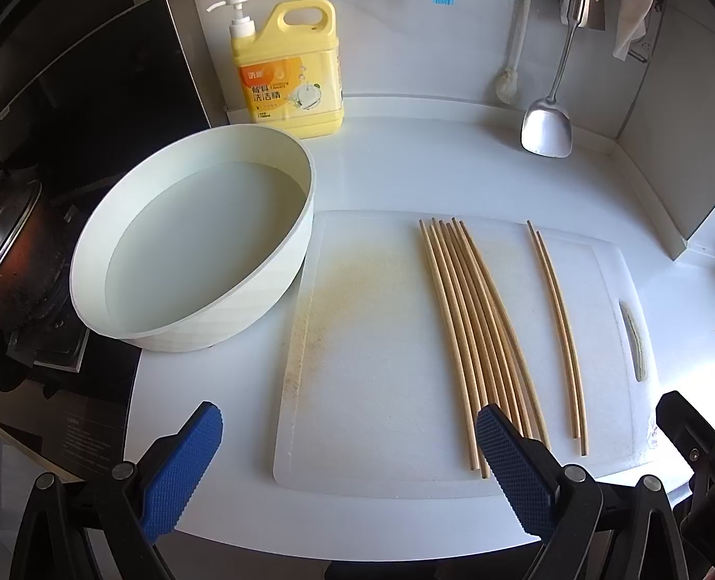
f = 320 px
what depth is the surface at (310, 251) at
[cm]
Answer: It's about 31.4 centimeters away.
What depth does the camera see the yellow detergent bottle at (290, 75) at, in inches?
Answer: It's 13.5 inches away.
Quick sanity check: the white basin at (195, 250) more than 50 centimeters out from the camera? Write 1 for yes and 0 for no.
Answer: 0
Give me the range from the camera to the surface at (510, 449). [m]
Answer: 0.080 meters from the camera.
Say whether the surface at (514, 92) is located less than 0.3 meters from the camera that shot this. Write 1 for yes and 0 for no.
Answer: 0
